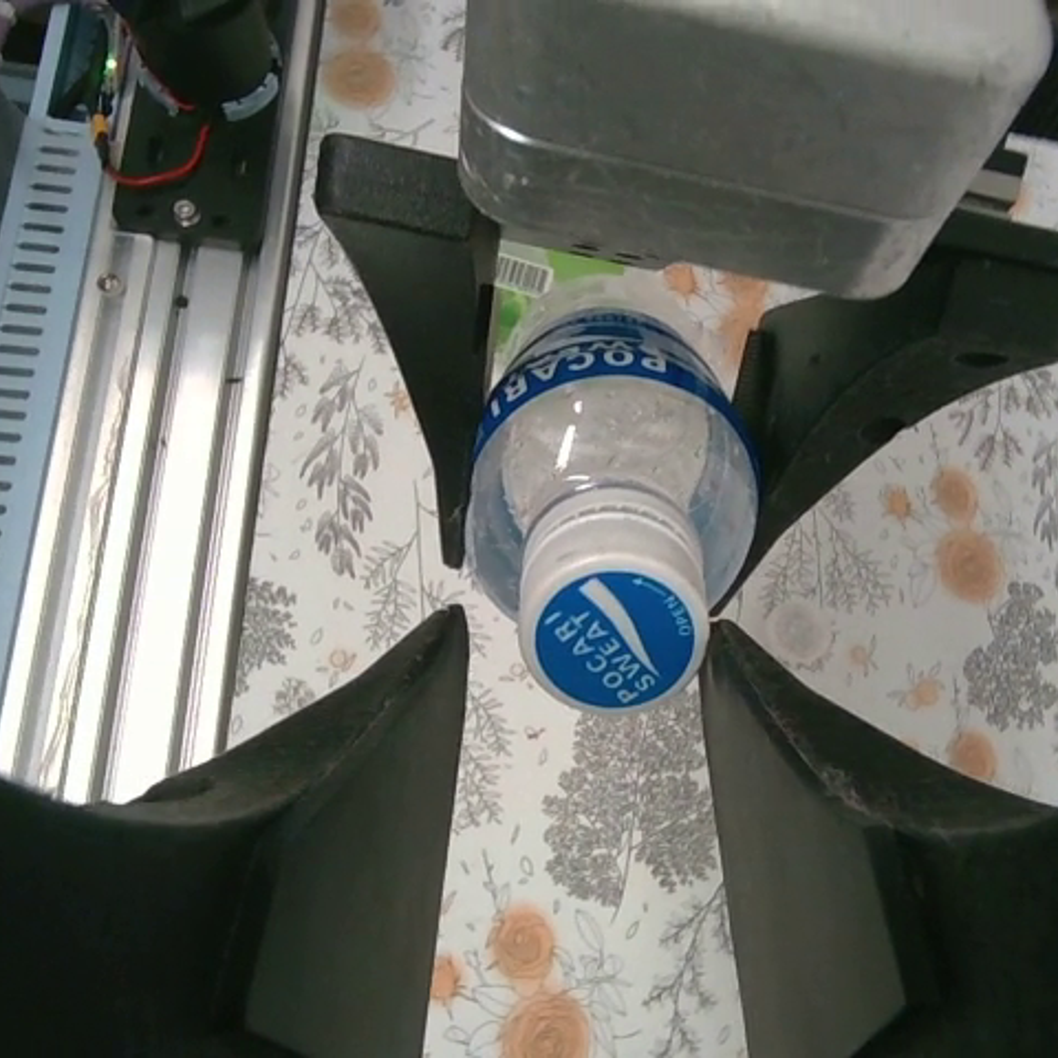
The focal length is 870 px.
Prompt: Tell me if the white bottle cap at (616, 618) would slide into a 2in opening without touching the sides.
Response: Yes.

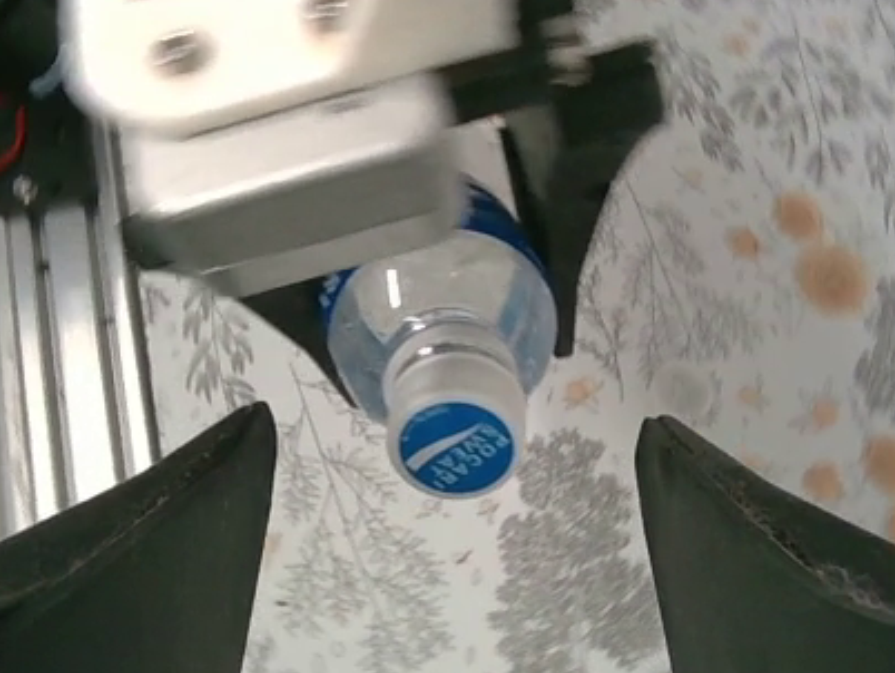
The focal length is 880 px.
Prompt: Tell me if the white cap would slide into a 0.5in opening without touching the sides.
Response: No.

